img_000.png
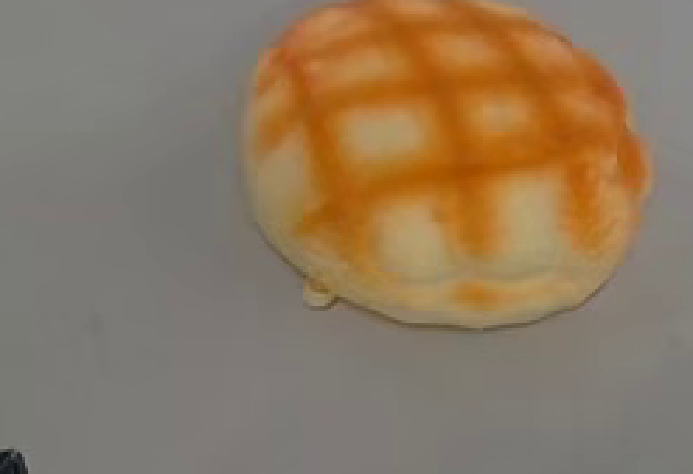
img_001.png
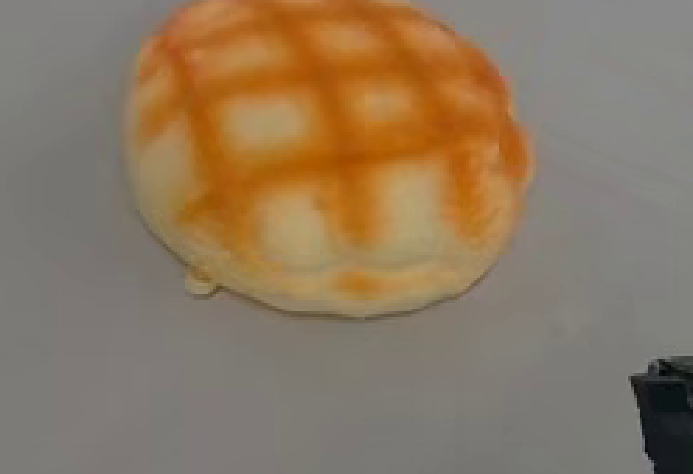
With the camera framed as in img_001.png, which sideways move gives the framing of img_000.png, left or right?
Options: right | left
left
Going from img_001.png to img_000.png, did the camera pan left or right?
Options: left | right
left
